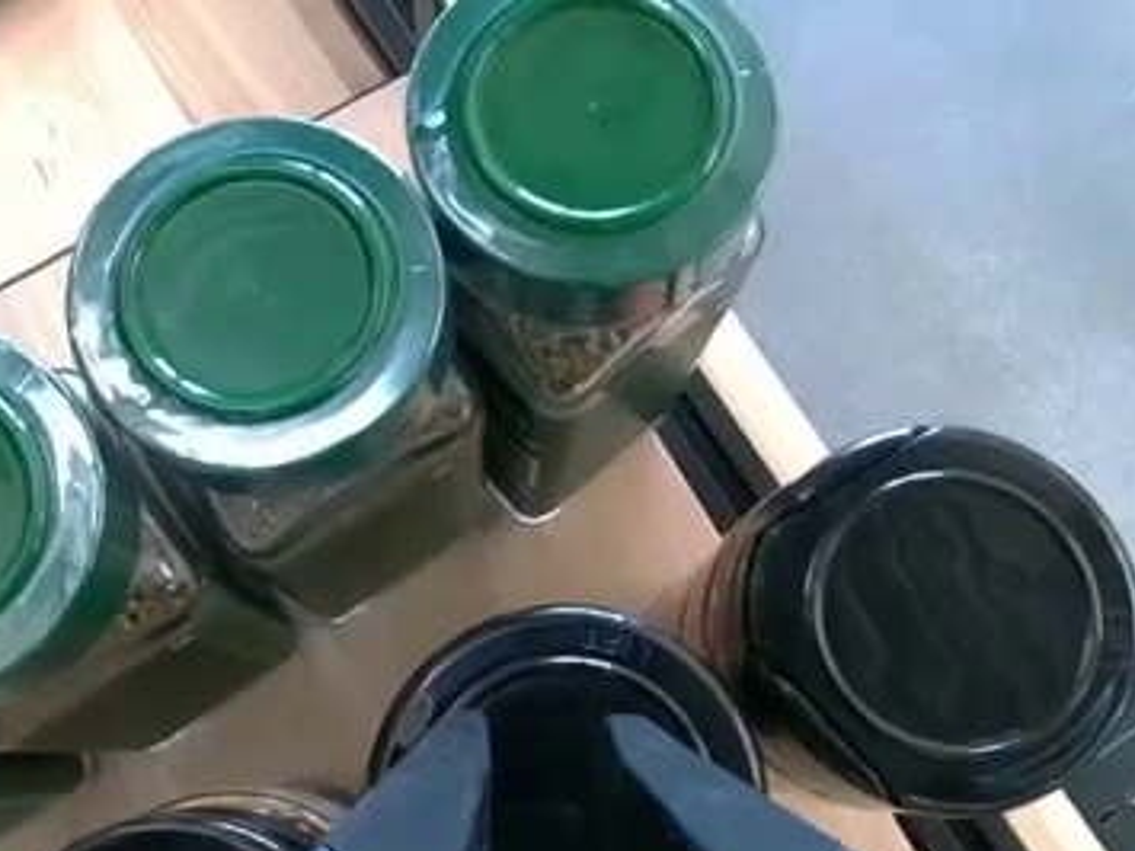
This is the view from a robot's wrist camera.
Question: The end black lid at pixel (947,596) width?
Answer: 4.2 centimeters

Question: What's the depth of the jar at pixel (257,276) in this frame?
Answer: 12.0 centimeters

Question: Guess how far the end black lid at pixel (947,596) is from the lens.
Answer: 11.4 centimeters

